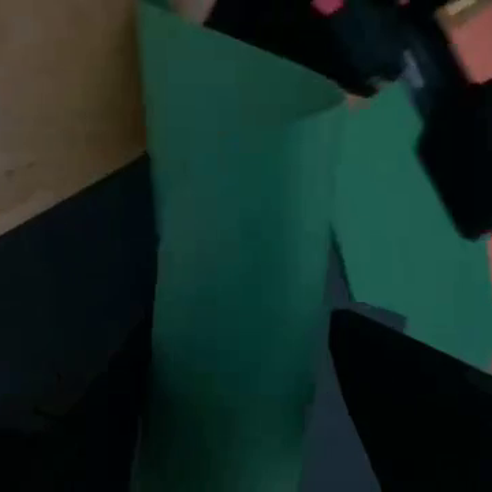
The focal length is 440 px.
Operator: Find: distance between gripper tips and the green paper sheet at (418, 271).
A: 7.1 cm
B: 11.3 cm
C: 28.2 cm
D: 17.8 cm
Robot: C: 28.2 cm
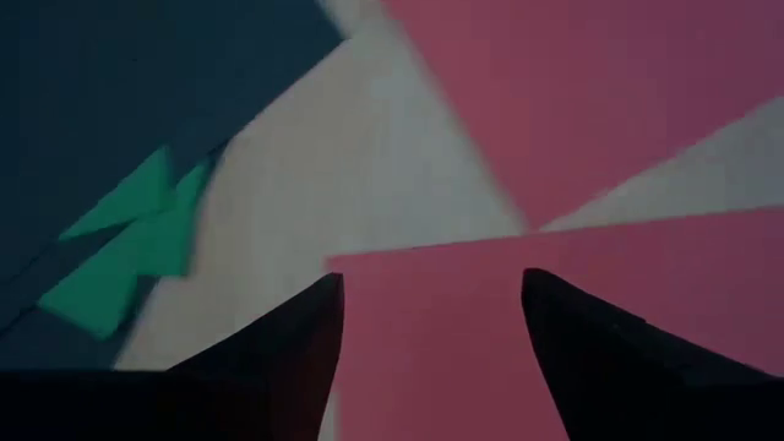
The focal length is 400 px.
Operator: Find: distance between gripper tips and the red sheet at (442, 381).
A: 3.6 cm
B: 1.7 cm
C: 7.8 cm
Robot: C: 7.8 cm
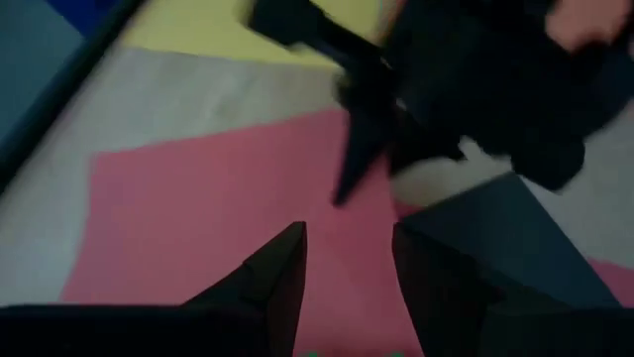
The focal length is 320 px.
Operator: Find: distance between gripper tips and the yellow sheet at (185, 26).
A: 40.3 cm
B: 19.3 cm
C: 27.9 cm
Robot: A: 40.3 cm
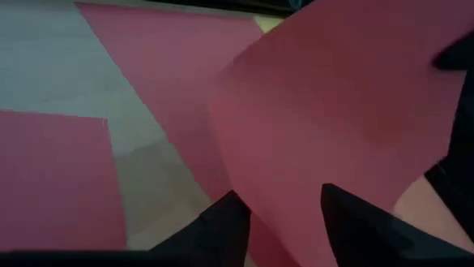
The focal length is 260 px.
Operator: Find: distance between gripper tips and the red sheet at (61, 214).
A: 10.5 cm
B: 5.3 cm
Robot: A: 10.5 cm
